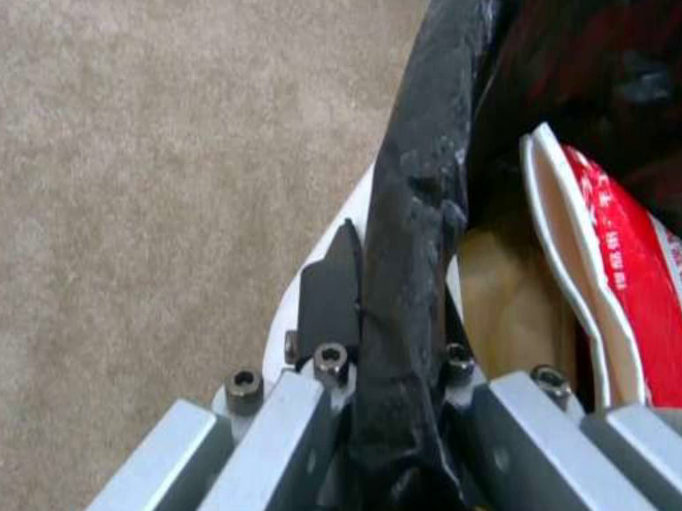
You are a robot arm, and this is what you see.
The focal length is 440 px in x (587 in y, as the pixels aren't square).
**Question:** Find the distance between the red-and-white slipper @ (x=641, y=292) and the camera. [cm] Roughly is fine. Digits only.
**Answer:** 18

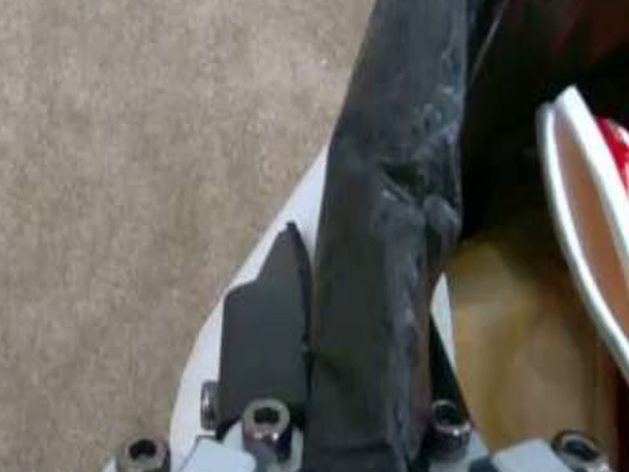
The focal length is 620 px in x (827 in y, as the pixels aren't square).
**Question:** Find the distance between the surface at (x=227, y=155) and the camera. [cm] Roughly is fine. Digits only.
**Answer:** 61

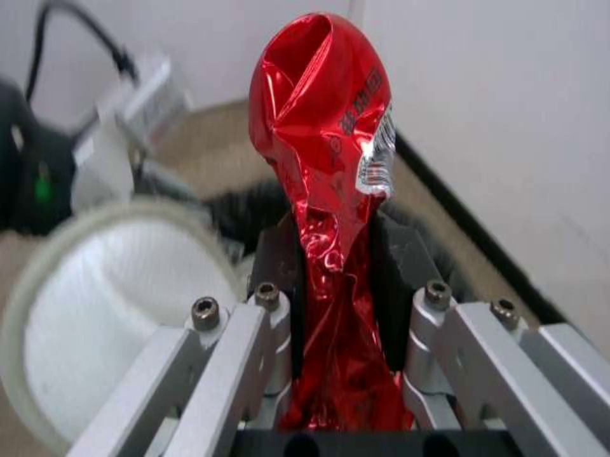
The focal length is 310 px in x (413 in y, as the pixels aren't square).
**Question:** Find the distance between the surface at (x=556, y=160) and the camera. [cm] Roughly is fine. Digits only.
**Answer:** 67

